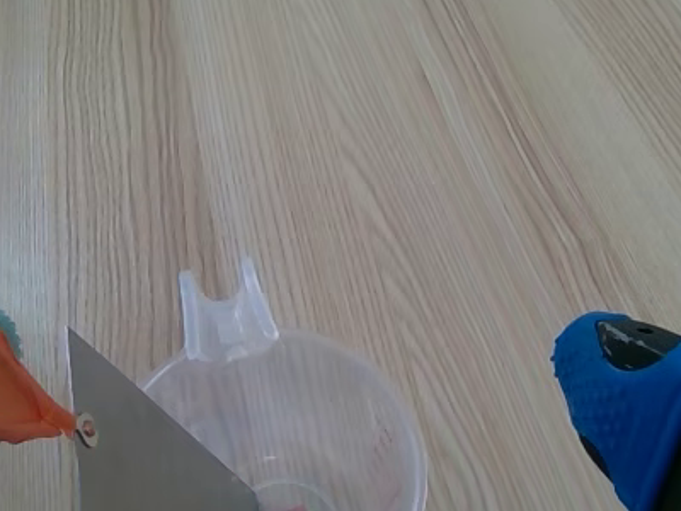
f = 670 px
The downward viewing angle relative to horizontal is 55°.
